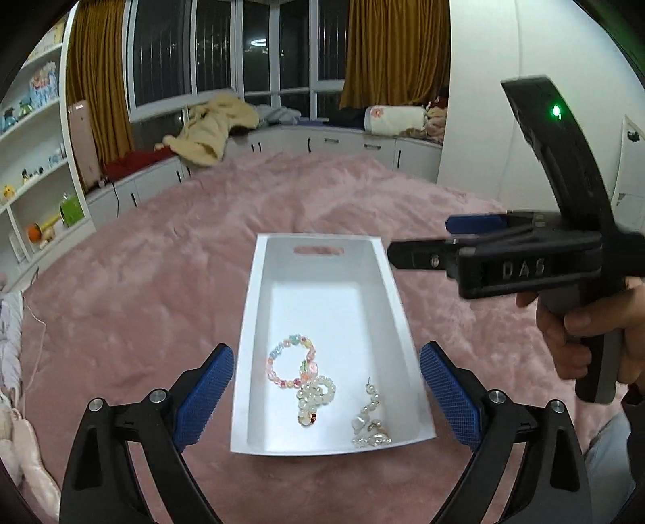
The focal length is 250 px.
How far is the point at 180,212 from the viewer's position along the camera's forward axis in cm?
69.9

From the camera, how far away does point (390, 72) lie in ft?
5.159

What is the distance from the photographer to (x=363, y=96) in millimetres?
1820

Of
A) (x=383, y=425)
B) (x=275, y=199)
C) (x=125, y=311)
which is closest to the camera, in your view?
(x=383, y=425)

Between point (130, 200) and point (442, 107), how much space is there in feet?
7.084

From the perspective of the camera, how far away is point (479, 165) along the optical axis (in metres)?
1.078

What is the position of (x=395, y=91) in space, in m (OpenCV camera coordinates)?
(0.621, -1.662, 1.682)

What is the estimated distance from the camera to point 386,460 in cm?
23.5

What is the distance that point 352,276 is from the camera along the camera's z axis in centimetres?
42.7

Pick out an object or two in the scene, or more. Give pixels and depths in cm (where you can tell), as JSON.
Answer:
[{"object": "colourful bead bracelet", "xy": [291, 361]}, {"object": "pearl bracelet", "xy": [317, 393]}, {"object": "white tray", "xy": [258, 306], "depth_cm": 27.6}]

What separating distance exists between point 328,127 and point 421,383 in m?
2.070

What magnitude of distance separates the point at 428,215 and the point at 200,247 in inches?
23.44

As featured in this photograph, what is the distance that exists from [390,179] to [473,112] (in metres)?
0.747

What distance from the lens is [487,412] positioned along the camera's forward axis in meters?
0.062

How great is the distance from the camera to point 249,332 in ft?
0.799

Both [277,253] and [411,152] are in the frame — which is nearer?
[277,253]

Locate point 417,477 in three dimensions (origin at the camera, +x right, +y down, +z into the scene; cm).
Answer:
(11.1, 24.1, 21.2)

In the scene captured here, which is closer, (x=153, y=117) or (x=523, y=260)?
(x=523, y=260)
